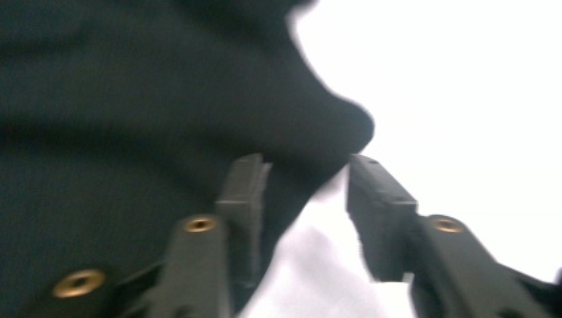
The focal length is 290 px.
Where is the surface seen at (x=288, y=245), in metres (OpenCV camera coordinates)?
(0.003, 0.033, 0.110)

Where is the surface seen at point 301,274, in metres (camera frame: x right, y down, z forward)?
(0.009, 0.047, 0.117)

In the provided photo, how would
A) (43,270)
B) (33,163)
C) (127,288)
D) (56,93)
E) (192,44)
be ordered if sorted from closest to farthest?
1. (127,288)
2. (43,270)
3. (33,163)
4. (56,93)
5. (192,44)

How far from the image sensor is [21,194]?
0.351ft

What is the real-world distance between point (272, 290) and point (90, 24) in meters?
0.186

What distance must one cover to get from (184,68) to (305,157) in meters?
0.090

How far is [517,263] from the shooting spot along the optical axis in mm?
124

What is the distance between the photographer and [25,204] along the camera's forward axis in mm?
104

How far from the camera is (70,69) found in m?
0.156

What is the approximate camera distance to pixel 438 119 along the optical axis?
165 millimetres

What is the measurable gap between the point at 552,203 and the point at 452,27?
0.142 meters

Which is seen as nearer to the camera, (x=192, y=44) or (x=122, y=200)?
(x=122, y=200)

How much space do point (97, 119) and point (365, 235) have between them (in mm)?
125

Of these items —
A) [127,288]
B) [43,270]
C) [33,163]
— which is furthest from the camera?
[33,163]

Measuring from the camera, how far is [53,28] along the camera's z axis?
171 mm

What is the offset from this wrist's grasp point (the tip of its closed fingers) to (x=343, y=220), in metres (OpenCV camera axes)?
(0.016, 0.016, 0.002)

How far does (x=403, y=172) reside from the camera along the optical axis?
0.144 metres

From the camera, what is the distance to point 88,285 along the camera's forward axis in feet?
0.183

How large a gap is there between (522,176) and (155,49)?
0.212 m

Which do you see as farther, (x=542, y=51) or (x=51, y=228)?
(x=542, y=51)

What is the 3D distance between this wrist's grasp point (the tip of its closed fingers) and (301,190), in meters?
0.008

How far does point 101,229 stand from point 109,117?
0.188 feet

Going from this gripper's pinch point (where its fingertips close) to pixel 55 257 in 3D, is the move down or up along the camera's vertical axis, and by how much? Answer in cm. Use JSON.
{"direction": "down", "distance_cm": 2.5}

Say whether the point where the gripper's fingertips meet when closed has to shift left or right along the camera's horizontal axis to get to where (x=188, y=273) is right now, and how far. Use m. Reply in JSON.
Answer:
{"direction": "left", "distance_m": 0.027}

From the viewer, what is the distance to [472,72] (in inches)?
7.41

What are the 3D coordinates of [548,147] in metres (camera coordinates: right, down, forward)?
(0.148, -0.007, 0.157)

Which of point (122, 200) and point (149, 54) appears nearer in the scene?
point (122, 200)
